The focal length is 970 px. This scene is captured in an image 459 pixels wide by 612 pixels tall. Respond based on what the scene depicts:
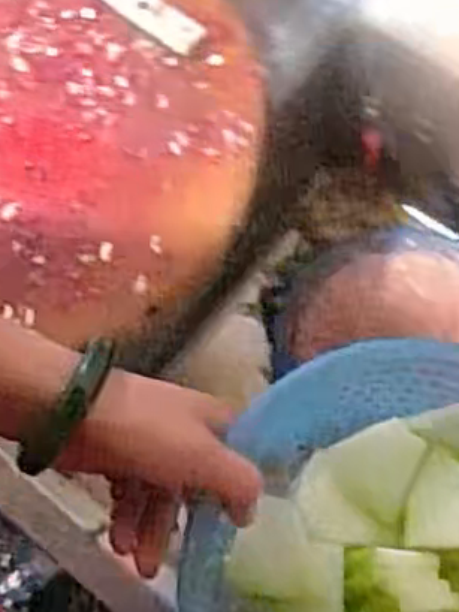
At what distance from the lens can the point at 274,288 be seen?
96.6 cm

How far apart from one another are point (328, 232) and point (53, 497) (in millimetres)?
469

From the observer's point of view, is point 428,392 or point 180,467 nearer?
point 180,467

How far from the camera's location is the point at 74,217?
703 millimetres

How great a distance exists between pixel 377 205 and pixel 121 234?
38.1 centimetres

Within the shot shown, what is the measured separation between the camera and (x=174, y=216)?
700 mm

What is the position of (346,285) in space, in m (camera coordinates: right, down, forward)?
(0.115, -0.022, 0.958)

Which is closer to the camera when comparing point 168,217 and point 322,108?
point 168,217

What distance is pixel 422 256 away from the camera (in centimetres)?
94.6

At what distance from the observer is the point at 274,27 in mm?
817

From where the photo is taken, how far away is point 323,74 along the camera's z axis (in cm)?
85.2

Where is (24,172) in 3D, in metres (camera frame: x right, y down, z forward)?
(-0.154, -0.100, 0.721)

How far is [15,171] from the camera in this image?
0.722 meters

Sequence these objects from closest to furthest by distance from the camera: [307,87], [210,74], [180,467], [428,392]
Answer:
1. [180,467]
2. [428,392]
3. [210,74]
4. [307,87]

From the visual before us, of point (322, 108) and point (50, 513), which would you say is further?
point (322, 108)

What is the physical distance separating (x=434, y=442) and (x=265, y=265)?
0.414m

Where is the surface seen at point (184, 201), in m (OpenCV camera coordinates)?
(-0.033, -0.077, 0.699)

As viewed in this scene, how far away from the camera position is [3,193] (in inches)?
28.20

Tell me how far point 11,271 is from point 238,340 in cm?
34.8

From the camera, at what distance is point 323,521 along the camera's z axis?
0.568 metres

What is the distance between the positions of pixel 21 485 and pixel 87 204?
0.200 metres

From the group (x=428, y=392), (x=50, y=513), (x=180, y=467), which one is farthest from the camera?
(x=50, y=513)

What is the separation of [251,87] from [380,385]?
0.288 metres
